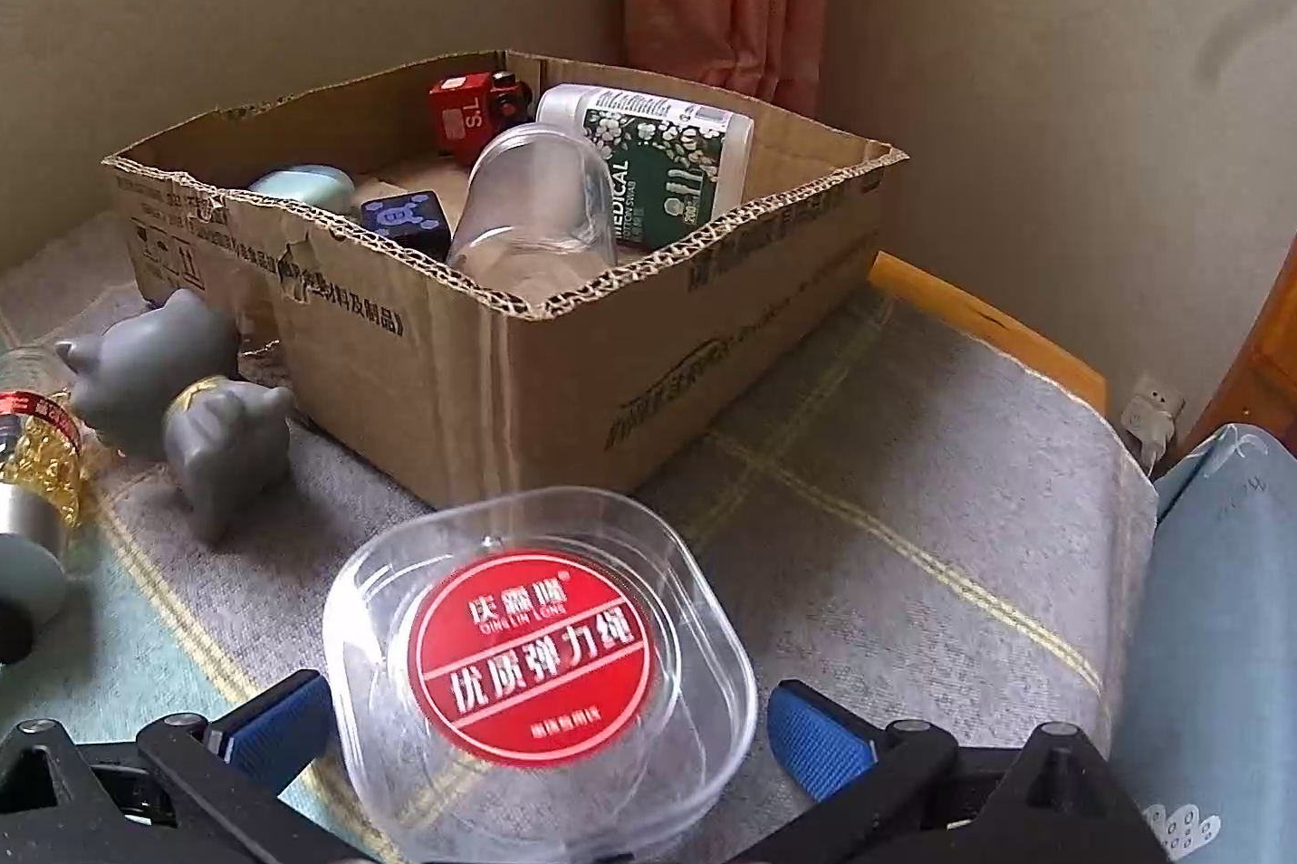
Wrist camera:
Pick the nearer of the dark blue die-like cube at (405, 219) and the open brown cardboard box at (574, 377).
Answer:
the open brown cardboard box
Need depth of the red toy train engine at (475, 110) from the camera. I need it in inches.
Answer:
roughly 11.7 in
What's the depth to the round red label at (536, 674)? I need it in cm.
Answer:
roughly 11.4 cm
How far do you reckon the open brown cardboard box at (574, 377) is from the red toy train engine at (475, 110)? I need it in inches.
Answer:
roughly 10.0 in
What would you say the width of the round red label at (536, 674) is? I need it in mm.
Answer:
roughly 44 mm
